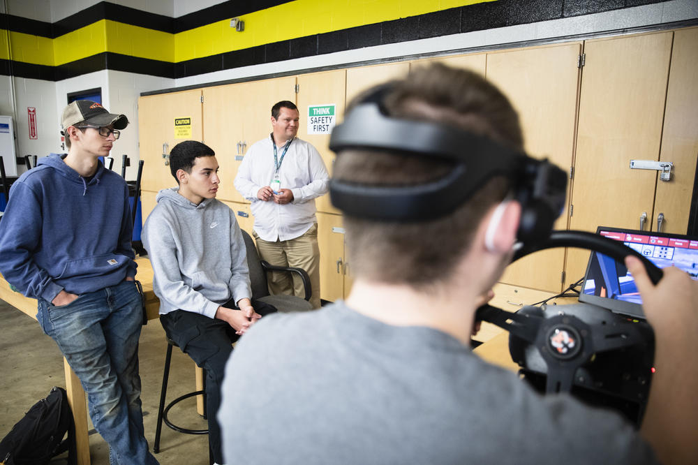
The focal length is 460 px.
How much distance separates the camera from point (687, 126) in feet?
7.82

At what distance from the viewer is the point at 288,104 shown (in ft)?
10.9

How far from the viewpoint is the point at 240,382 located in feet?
1.75

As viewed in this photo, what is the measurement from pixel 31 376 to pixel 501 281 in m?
3.08

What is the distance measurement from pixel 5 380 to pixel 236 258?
1798mm

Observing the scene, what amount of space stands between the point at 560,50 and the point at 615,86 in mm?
382

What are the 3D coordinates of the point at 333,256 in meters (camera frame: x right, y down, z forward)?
(-0.13, 0.21, 3.88)

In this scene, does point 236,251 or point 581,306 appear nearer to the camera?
point 581,306

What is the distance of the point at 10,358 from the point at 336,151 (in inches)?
141

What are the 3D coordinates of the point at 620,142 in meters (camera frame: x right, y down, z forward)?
(1.54, -0.51, 2.58)

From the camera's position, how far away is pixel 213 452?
1.85 m

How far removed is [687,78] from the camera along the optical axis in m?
2.37

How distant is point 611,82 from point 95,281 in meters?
2.80

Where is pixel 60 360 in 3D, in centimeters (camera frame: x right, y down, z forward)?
(-198, 88, 313)

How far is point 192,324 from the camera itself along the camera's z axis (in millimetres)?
1952

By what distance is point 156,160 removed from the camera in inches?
219

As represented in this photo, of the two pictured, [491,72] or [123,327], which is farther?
[491,72]

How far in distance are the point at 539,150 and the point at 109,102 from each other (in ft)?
16.8

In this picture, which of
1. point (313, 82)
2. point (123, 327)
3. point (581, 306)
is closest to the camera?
point (581, 306)

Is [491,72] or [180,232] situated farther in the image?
[491,72]

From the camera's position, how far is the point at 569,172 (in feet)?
9.05

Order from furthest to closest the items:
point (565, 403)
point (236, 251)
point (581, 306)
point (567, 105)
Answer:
point (567, 105)
point (236, 251)
point (581, 306)
point (565, 403)

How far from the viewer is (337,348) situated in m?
0.47
